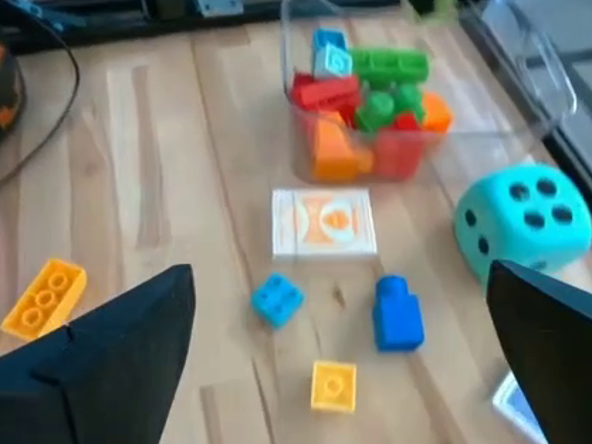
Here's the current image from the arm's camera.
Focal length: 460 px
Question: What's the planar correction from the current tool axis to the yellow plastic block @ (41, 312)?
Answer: 21.8 cm to the left, then 14.5 cm down

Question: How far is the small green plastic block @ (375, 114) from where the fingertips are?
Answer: 33.4 cm

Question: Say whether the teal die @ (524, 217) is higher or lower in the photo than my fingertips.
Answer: higher

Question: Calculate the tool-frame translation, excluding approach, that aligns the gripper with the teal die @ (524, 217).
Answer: 16.1 cm to the right, then 8.0 cm down

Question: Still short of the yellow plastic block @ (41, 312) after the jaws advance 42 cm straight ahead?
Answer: no

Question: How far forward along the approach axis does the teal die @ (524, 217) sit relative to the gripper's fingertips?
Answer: 24.7 cm

